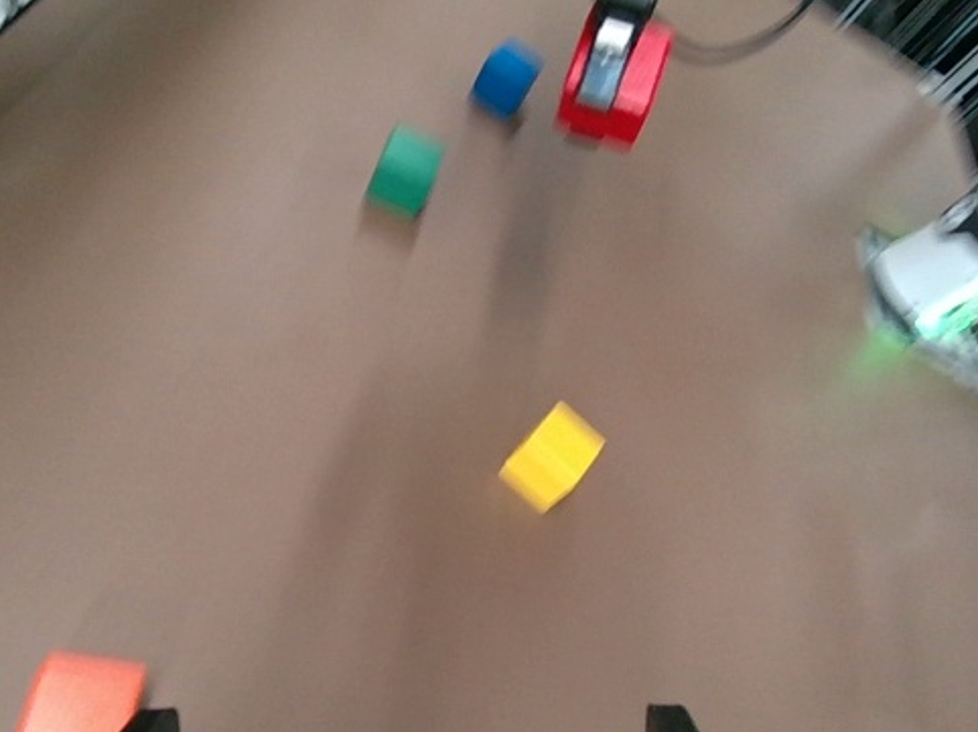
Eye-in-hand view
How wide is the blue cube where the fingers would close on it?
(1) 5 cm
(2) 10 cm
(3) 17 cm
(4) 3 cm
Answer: 1
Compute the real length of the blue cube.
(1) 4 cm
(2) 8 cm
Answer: 2
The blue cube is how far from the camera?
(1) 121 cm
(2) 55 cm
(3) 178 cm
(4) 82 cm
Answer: 4
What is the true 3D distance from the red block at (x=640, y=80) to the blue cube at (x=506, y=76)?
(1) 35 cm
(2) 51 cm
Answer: 1
